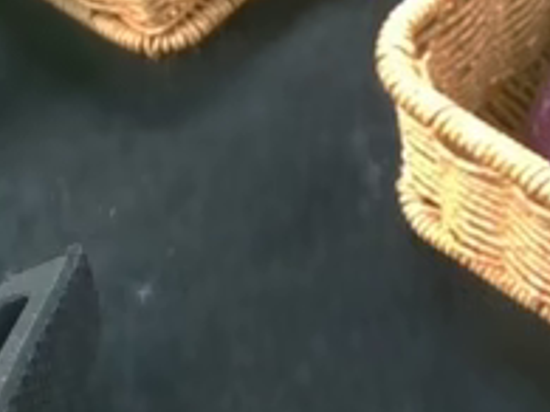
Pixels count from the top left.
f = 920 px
range to the spot at 399,300	29.1 cm
the spot at 100,359 camera range	30.2 cm
the spot at 122,294 camera range	31.4 cm
estimated 3D distance, the spot at 122,294 to the spot at 204,269	2.9 cm
depth at the spot at 204,269	31.3 cm
depth at the spot at 159,134	35.3 cm
Distance (the spot at 100,162, the spot at 399,300)	12.8 cm
range the spot at 159,134 to the spot at 297,18	7.3 cm
